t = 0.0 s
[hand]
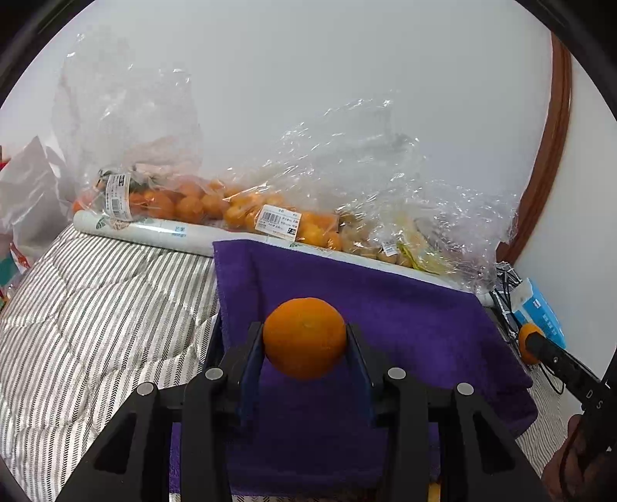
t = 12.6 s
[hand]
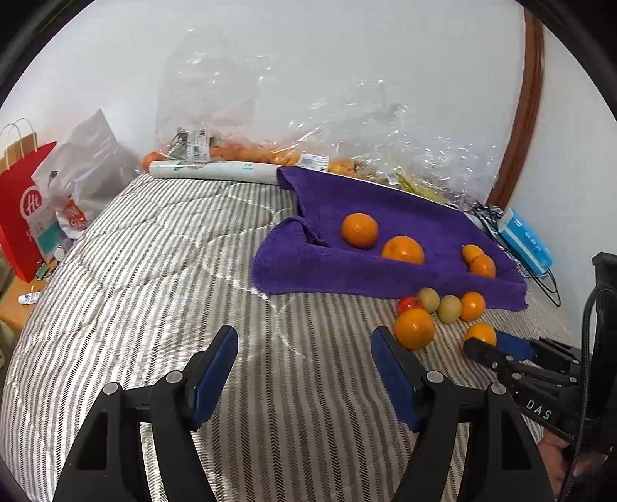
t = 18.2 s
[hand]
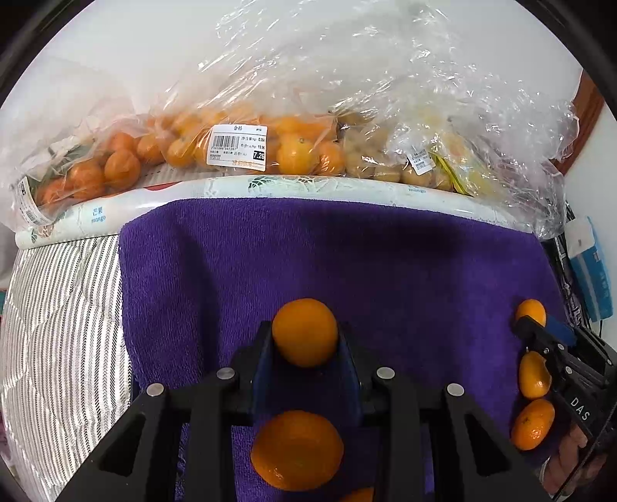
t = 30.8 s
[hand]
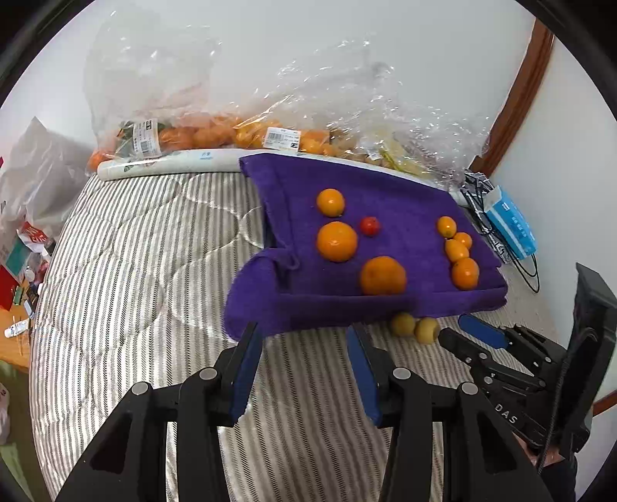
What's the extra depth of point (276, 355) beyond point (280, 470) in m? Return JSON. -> {"answer_m": 0.055}
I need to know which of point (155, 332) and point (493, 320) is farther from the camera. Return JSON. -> {"answer": "point (493, 320)"}
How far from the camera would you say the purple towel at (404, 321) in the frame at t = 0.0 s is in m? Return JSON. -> {"answer_m": 0.249}
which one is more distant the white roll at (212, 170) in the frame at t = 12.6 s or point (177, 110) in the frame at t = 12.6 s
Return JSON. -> {"answer": "white roll at (212, 170) in the frame at t = 12.6 s"}
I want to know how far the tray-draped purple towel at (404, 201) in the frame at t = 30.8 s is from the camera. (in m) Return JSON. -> {"answer_m": 0.342}
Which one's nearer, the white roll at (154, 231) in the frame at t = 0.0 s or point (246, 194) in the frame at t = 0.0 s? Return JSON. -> {"answer": "white roll at (154, 231) in the frame at t = 0.0 s"}
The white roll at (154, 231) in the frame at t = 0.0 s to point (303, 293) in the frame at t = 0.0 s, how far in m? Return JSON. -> {"answer_m": 0.178}
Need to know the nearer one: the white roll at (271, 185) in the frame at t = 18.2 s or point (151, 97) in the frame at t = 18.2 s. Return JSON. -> {"answer": "white roll at (271, 185) in the frame at t = 18.2 s"}
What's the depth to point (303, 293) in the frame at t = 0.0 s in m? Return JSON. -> {"answer_m": 0.234}
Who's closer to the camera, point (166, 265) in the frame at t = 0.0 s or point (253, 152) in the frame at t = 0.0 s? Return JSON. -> {"answer": "point (166, 265) in the frame at t = 0.0 s"}
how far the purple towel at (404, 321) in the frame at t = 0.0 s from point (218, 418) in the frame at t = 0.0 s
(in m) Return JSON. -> {"answer_m": 0.236}
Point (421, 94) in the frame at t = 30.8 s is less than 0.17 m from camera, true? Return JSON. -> {"answer": false}
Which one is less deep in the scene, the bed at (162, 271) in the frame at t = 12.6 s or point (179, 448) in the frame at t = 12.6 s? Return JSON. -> {"answer": "point (179, 448) in the frame at t = 12.6 s"}
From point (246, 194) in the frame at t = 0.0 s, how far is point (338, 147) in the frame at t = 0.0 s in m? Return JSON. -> {"answer_m": 0.142}
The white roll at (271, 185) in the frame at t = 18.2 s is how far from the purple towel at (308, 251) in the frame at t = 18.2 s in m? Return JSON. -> {"answer_m": 0.048}
